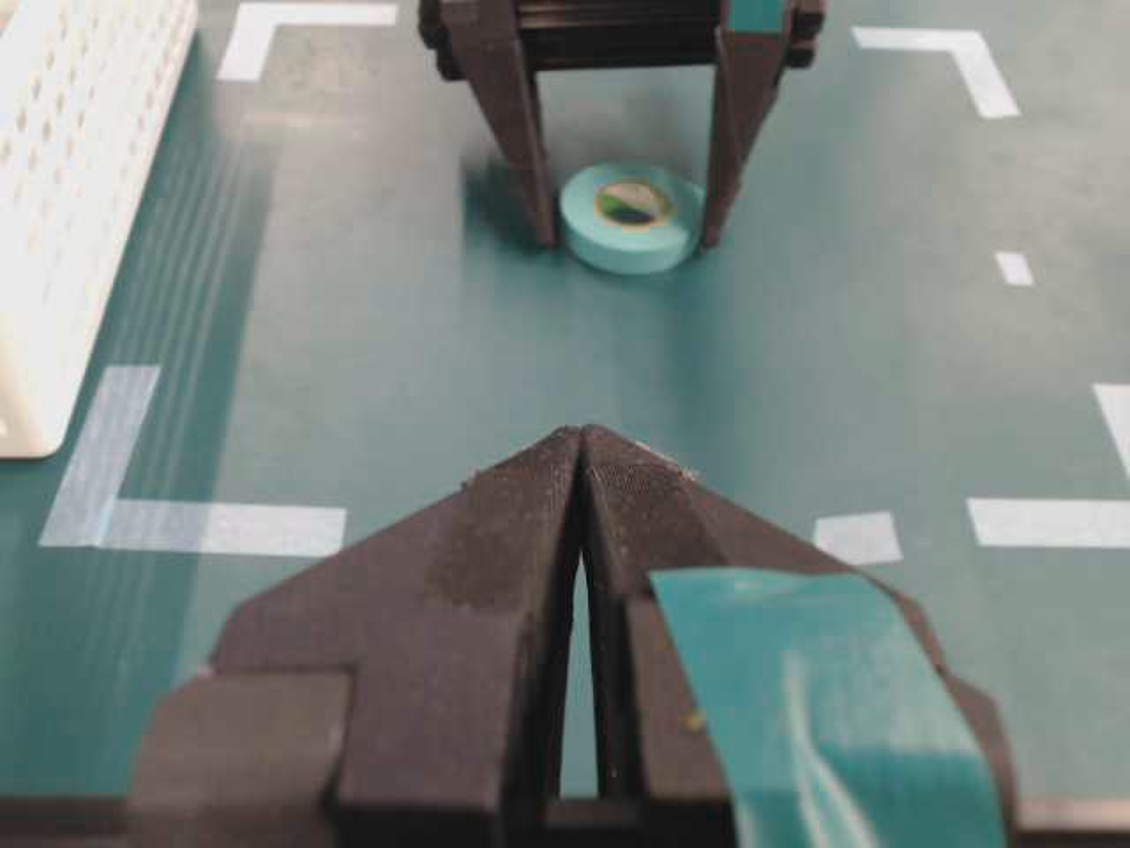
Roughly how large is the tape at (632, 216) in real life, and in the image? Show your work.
Physical size ≈ 5.0 cm
Opposite edges: (562, 215), (698, 224)
Size in pixels = √((698 - 562)² + (224 - 215)²) = 136 px
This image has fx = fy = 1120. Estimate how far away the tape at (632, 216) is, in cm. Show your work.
Depth = focal length × physical size / size in pixels = 1120 × 5.0 / 136 = 41.2 cm
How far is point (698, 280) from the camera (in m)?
0.413
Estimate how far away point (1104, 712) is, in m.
0.307
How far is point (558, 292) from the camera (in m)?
0.405
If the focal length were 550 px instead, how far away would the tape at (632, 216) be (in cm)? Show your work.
Depth = focal length × physical size / size in pixels = 550 × 5.0 / 136 = 20.2 cm
